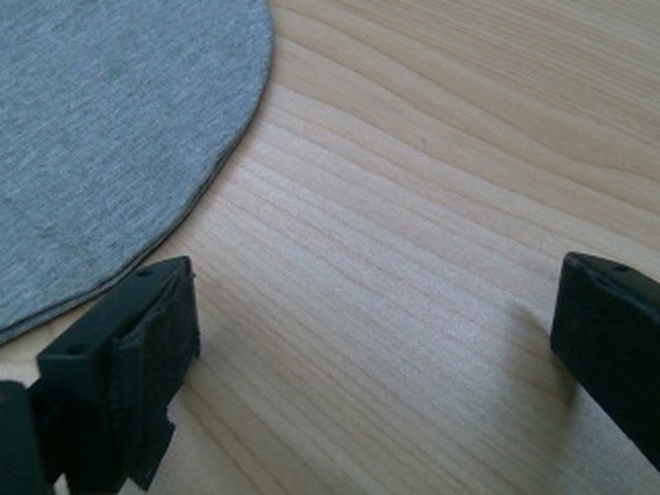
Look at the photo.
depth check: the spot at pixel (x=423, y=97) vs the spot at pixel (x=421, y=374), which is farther the spot at pixel (x=423, y=97)
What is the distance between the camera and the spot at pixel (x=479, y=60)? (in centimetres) approx. 14.8 centimeters
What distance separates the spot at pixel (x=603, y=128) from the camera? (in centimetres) approx. 13.5 centimeters
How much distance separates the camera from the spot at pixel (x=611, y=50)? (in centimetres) approx. 15.0 centimeters
